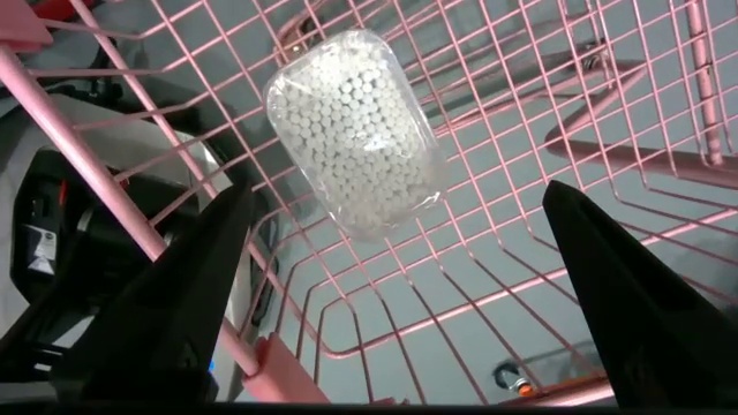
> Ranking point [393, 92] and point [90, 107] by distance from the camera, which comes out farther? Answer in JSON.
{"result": "point [90, 107]"}
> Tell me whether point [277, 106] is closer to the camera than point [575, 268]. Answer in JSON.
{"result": false}
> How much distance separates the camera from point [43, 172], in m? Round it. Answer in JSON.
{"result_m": 0.64}
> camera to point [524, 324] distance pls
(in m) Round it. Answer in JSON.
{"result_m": 1.07}
